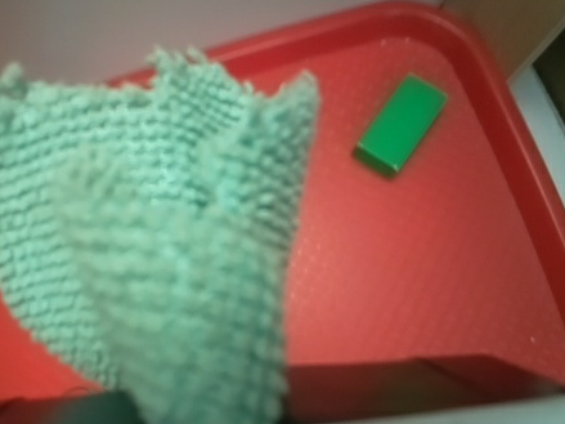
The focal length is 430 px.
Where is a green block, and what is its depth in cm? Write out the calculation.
Position in the image: (413, 106)
Endpoints: (381, 112), (421, 140)
Apparent size = √((421 − 381)² + (140 − 112)²) = 49 px
Physical size ≈ 3.0 cm
Depth = focal length × physical size ÷ apparent size = 430 × 3.0 ÷ 49 = 26.3 cm
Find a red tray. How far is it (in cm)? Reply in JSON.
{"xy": [447, 259], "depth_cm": 25.0}
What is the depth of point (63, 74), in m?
0.261
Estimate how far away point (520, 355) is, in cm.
23.7
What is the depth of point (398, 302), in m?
0.248
